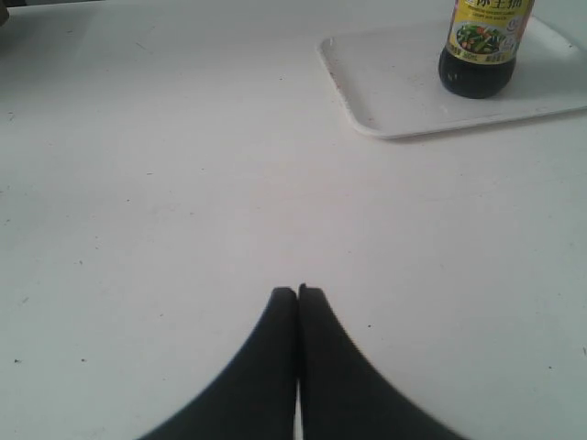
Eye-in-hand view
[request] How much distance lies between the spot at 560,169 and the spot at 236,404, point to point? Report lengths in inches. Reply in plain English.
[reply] Just about 14.2 inches.
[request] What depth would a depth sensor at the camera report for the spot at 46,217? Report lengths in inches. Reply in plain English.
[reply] Maybe 13.1 inches.
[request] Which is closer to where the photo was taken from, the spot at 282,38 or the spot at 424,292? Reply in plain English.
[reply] That would be the spot at 424,292.
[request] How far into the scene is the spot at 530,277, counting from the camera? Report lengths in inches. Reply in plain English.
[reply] I'd say 11.0 inches.
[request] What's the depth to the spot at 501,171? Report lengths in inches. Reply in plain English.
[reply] Somewhere near 13.8 inches.
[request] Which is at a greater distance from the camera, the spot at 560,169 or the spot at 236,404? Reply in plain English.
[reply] The spot at 560,169 sits farther back.
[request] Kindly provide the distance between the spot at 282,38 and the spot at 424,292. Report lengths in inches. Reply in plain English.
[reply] Best guess: 14.8 inches.
